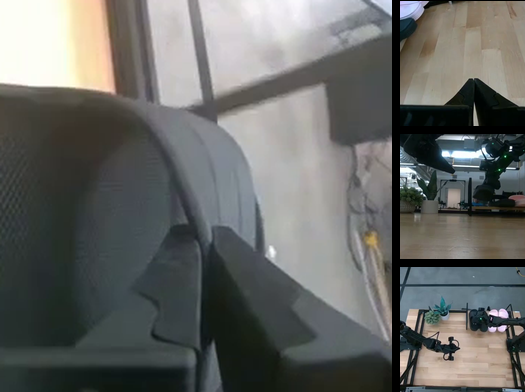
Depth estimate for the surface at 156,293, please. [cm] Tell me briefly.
Maybe 7 cm.
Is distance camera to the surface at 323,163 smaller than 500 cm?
yes
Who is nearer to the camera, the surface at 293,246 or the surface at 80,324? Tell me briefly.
The surface at 80,324 is closest.
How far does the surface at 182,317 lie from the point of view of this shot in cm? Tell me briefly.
Somewhere near 7 cm.
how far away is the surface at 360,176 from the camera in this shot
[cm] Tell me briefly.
286 cm.
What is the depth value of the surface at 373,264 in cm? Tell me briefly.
Close to 284 cm.
